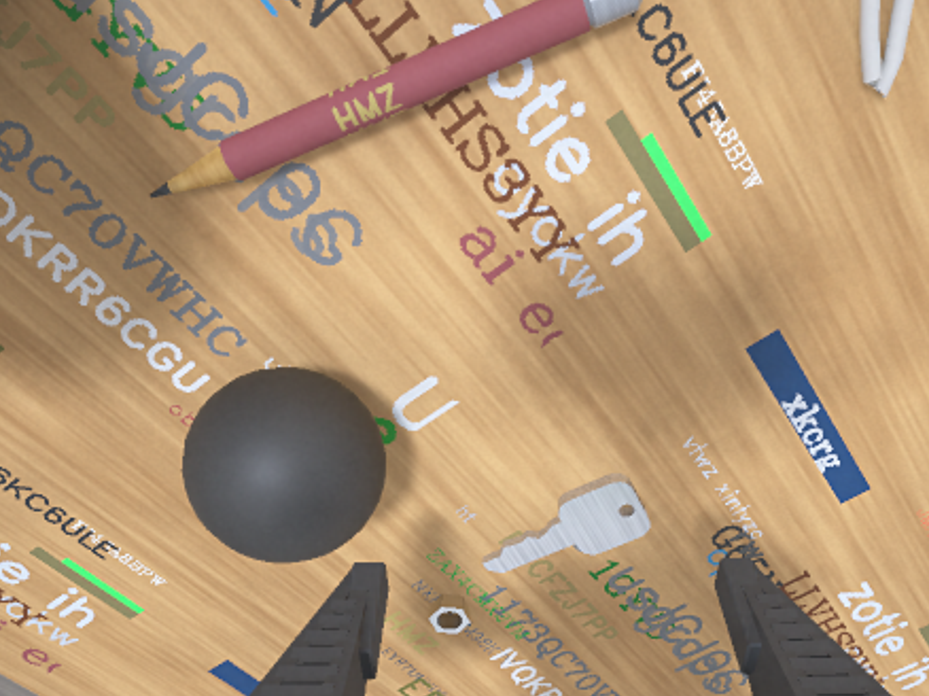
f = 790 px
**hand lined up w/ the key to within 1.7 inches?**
Yes.

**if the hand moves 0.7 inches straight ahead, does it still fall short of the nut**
Yes.

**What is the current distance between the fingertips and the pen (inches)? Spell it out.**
Four inches.

